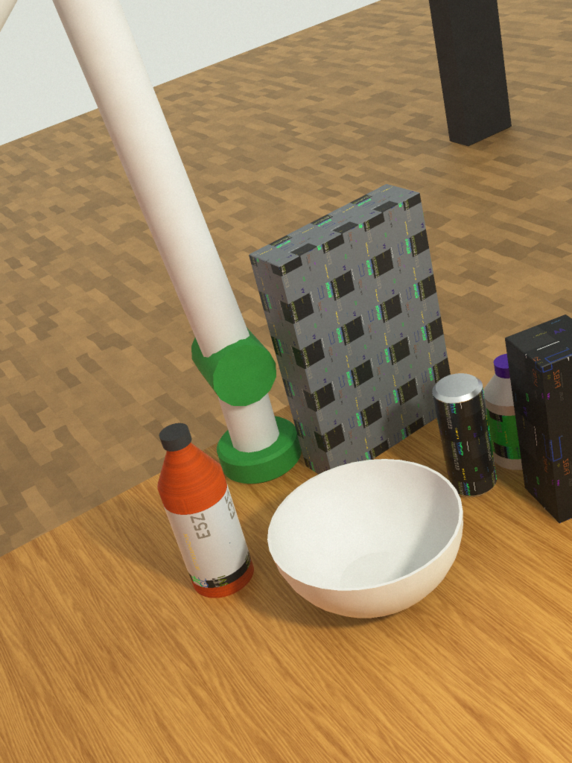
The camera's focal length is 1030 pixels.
direct distance the can at (465,434)–the bottle at (202,516): 28.9 centimeters
viewer distance to the box at (355,326): 115.1 centimeters
the box at (355,326) to the bowl at (368,536) dist: 23.3 centimeters
d_depth(point (562,204), the bottle at (202,516)): 215.2 centimeters
closer one (point (345,64), point (316,235)): point (316,235)
